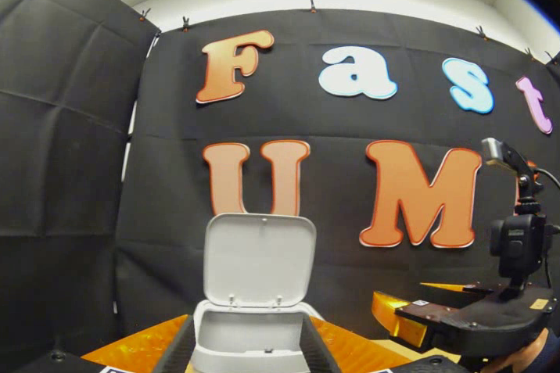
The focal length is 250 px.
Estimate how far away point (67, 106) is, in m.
0.590
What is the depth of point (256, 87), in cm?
81.4
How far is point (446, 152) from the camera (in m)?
0.564
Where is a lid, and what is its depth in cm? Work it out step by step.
Location: (258, 244)
Opposite edges: (204, 258), (312, 262)
Apparent size = sqrt((312 - 204)**2 + (262 - 258)**2) = 108 px
Physical size ~ 22.1 cm
Depth = focal length * physical size / apparent size = 250 * 22.1 / 108 = 51.2 cm
